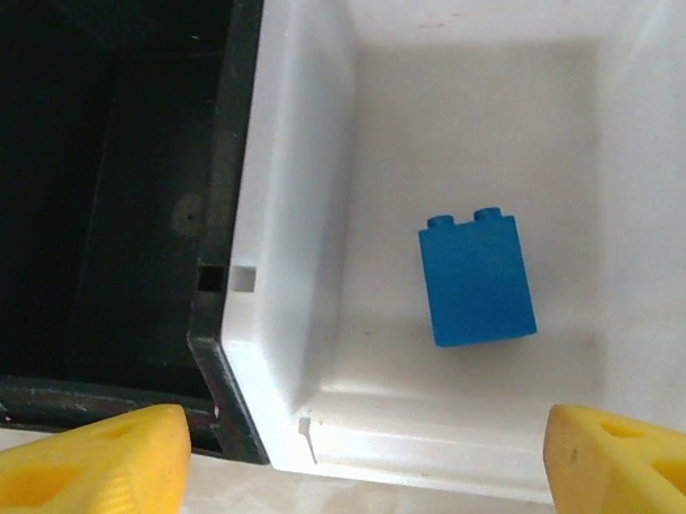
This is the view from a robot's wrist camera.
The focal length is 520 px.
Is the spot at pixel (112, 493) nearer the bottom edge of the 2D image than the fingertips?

Yes

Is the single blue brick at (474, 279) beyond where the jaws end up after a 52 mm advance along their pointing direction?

Yes

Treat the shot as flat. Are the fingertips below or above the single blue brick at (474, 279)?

Below

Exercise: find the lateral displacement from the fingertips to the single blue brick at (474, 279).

Right by 35 mm

